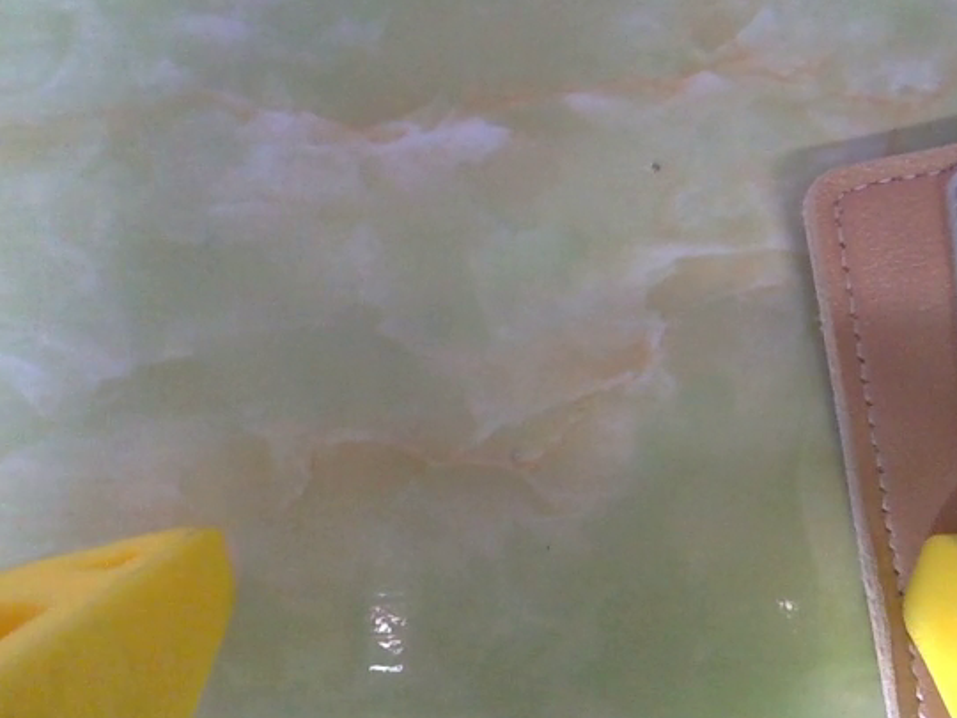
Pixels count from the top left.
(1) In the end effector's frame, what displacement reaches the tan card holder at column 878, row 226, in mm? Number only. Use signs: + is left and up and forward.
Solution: [-39, +37, +16]
